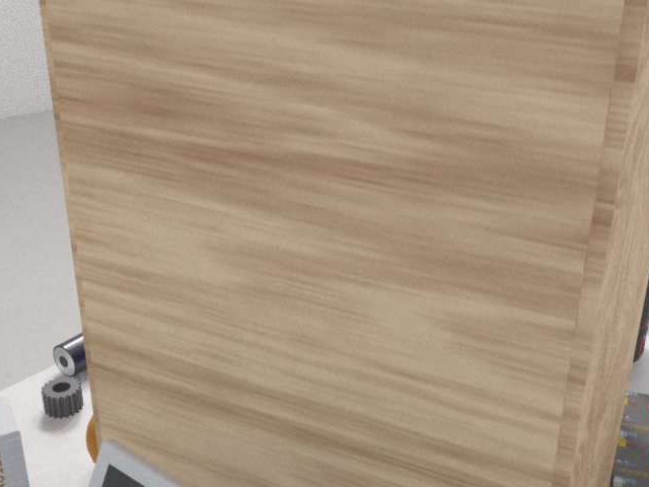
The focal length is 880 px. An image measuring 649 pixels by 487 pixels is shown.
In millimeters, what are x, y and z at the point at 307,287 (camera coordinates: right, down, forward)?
(-8, 22, 437)

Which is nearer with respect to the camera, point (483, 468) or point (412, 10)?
point (412, 10)

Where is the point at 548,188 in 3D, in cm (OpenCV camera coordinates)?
(9.2, -2.3, 35.8)

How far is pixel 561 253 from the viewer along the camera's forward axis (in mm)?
367

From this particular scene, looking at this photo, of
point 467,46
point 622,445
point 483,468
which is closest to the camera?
point 467,46

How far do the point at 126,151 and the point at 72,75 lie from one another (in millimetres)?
47

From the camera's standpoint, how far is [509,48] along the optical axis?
343mm

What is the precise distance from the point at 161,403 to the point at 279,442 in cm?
7.9

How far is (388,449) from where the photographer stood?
1.488 ft

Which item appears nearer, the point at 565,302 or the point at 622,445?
the point at 565,302

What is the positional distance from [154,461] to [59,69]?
0.794 feet

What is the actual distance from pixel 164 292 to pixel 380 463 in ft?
0.485

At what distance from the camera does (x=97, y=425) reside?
0.563m

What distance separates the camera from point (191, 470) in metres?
0.532

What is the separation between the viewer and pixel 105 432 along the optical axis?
556 millimetres

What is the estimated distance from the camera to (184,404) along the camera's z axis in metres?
0.512

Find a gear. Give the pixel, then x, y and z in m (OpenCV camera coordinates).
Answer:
(62, 397), at (-0.228, 0.134, 0.774)

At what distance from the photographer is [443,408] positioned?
1.400 ft
